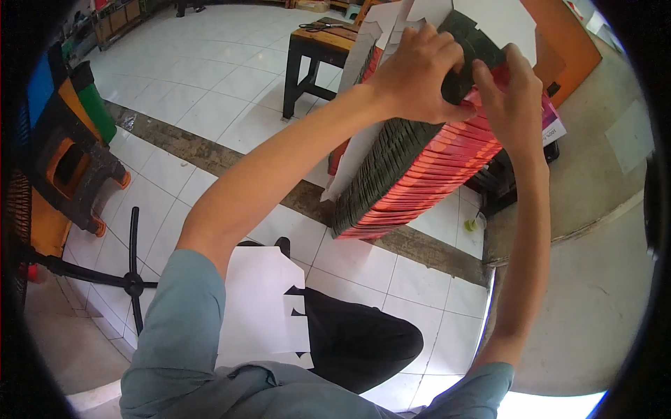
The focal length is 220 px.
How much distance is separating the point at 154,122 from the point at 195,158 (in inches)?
17.90

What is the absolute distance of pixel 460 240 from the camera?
0.897 meters

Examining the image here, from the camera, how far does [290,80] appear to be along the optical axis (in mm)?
750

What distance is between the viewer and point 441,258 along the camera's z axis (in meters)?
0.847

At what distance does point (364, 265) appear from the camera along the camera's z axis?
745mm

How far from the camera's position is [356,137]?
41.2 centimetres

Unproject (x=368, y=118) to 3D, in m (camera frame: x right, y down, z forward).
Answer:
(0.034, -0.089, 0.203)

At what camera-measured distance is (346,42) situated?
0.557 m

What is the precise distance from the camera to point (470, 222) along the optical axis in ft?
2.958

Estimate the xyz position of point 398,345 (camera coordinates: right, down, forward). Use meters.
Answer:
(0.171, 0.376, 0.474)

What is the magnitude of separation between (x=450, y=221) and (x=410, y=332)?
23.97 inches

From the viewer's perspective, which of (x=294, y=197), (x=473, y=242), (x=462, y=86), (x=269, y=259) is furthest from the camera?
(x=473, y=242)

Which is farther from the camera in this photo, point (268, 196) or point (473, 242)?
point (473, 242)

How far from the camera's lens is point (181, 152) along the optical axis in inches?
28.69

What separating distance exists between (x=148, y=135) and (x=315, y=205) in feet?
3.136

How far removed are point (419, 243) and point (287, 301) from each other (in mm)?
605

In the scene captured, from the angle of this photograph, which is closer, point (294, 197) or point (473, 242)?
point (294, 197)

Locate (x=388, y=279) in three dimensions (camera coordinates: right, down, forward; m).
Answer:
(0.199, 0.272, 0.756)

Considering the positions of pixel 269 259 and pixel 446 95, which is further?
pixel 269 259

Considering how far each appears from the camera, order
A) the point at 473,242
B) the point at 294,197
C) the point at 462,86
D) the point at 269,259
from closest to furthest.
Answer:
the point at 462,86 < the point at 269,259 < the point at 294,197 < the point at 473,242

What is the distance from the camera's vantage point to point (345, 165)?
47.8 cm

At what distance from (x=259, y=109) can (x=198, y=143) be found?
340 mm

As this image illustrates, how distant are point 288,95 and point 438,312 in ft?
3.632
